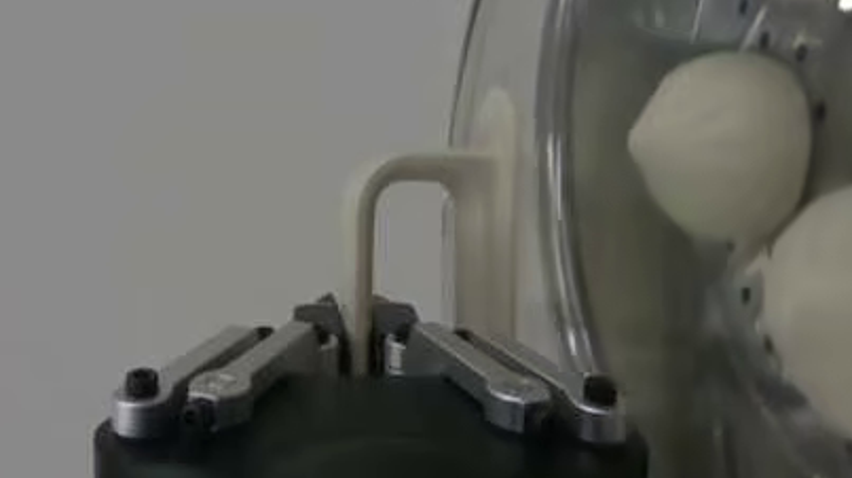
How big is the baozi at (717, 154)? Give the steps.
True size ~ 7.1 cm
Endpoints: (700, 238), (739, 52)
Size in the image = sqrt((739 - 700)**2 + (238 - 52)**2) = 190 px
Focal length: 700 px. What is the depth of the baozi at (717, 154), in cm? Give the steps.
Distance = focal length * true size / size in the image = 700 * 7.1 / 190 = 26.2 cm
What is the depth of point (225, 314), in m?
0.524
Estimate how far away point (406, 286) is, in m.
0.530
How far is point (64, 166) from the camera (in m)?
0.523
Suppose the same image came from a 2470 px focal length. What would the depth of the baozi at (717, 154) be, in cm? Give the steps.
Distance = focal length * true size / size in the image = 2470 * 7.1 / 190 = 92.3 cm
